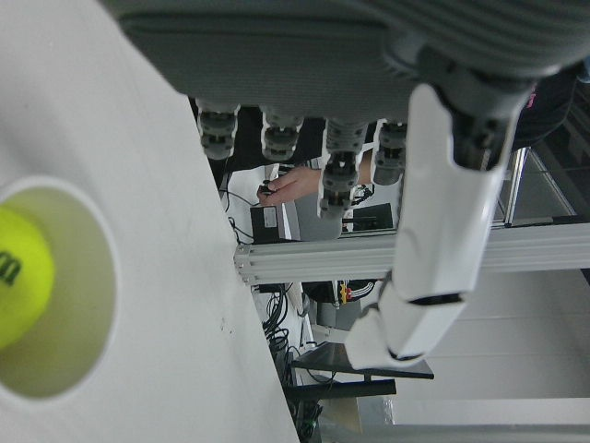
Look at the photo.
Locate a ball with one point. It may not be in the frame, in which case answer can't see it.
(19, 276)
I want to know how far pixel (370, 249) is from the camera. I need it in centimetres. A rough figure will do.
64 centimetres
